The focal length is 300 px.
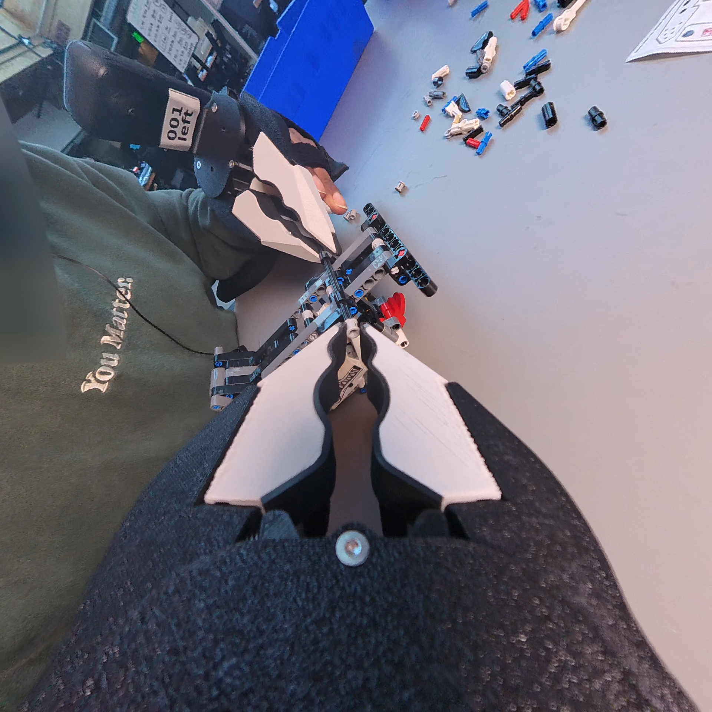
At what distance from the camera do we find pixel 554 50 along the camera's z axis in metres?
0.223

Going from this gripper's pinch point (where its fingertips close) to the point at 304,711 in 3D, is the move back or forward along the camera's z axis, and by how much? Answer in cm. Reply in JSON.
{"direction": "back", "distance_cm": 11.6}

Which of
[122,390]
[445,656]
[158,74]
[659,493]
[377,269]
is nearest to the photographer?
[445,656]

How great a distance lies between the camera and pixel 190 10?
138.49 inches

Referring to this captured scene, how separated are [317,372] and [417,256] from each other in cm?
18.3

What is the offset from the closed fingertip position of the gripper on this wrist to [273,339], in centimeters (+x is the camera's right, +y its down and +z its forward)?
(-6.0, 0.3, 6.3)

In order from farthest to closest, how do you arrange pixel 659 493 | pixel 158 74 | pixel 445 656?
pixel 158 74 → pixel 659 493 → pixel 445 656

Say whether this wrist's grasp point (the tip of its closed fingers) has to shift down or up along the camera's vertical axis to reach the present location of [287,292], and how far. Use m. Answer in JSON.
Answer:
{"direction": "up", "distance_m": 0.068}

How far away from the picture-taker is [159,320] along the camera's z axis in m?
0.345

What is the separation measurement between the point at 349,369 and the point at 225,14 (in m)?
3.409

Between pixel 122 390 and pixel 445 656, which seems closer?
pixel 445 656

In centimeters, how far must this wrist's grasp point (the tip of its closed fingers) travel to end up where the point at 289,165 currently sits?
13.5

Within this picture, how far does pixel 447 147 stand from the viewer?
0.884 feet

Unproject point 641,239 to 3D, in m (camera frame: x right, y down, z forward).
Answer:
(0.139, -0.057, 0.146)

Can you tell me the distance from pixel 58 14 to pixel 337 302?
23.477ft

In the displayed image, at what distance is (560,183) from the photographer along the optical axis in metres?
0.184

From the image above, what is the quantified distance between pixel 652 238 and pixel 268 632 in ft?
0.679

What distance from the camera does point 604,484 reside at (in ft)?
0.408

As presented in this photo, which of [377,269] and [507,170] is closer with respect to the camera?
[377,269]

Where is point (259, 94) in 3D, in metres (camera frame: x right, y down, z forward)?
(-0.190, -0.514, 0.586)

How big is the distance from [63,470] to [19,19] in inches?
289.03

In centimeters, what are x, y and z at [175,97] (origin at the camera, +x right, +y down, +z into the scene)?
(-12.5, -18.0, 20.8)

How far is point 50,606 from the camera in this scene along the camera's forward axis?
0.680 ft

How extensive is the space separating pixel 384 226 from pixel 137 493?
30.2 cm

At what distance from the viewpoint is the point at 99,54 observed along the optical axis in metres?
0.163

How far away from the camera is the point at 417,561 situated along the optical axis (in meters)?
0.050

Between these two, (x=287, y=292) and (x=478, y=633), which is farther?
(x=287, y=292)
